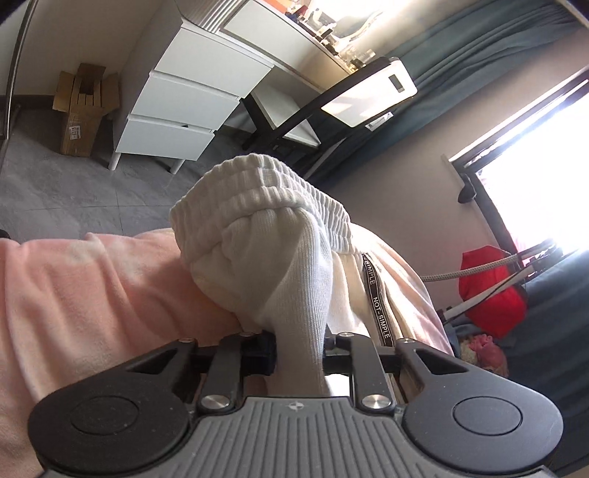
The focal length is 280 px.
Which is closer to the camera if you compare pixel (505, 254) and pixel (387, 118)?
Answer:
Pixel (505, 254)
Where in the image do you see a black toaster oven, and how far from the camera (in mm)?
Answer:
Black toaster oven not visible
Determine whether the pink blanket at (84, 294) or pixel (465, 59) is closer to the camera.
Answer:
The pink blanket at (84, 294)
